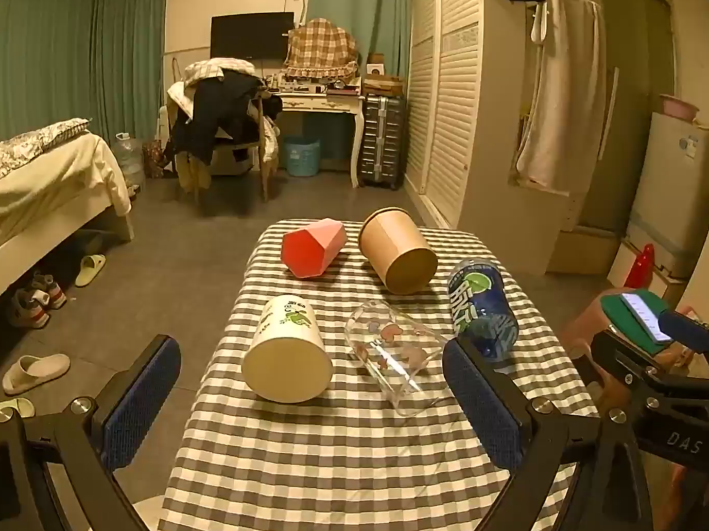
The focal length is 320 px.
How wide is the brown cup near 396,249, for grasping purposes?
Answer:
2.9 inches
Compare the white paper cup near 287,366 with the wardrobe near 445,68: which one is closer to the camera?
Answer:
the white paper cup
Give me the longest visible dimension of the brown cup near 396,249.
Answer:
4.6 inches
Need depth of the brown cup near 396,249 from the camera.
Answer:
14.4 inches
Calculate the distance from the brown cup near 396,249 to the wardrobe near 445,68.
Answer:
67.8 inches
